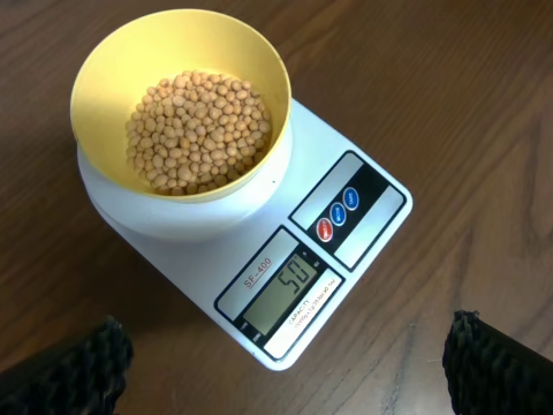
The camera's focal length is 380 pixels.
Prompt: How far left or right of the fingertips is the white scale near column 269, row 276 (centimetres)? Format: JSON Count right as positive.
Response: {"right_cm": -1.4}

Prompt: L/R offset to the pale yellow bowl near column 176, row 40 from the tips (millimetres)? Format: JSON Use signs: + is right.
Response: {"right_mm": -72}

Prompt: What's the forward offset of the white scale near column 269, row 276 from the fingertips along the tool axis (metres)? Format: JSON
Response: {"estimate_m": 0.125}

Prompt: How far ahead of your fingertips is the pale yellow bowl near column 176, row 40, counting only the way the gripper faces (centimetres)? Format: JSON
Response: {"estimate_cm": 18.6}

